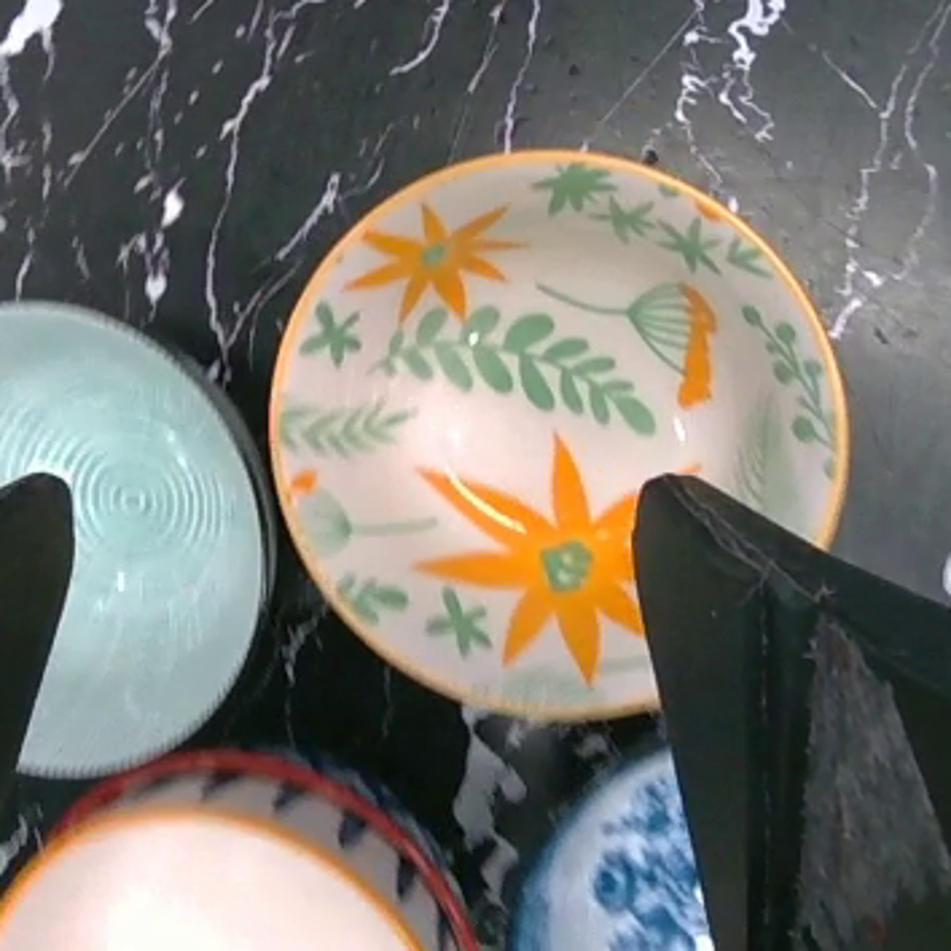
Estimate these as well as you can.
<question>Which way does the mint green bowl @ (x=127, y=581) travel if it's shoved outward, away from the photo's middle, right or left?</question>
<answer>Left</answer>
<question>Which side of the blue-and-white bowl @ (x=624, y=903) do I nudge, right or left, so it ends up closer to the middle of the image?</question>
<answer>Right</answer>
